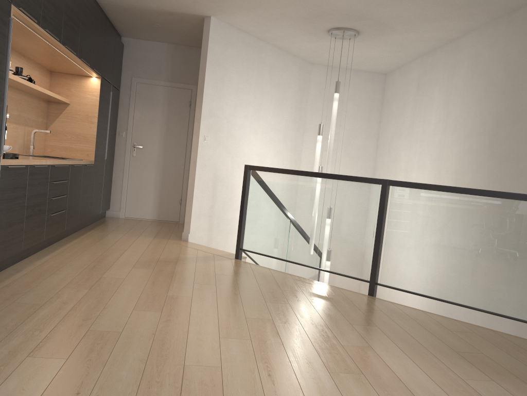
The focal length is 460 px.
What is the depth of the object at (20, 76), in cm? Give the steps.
Endpoints: (13, 74), (27, 77)
True span ≈ 13.7 cm
Span in pixels = √((27 - 13)² + (77 - 74)²) = 14 px
Depth = focal length × true span / span in pixels = 460 × 13.7 / 14 = 450.1 cm
